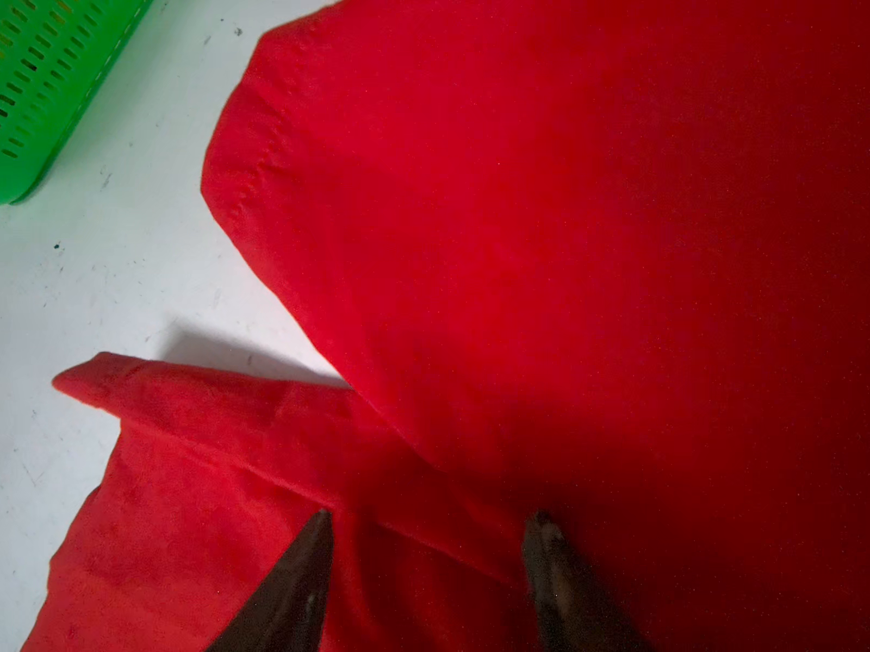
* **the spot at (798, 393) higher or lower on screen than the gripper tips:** Higher.
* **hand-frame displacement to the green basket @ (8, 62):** Left: 22.3 cm, up: 11.5 cm, forward: 17.5 cm.
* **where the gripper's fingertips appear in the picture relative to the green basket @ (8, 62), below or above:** Below.
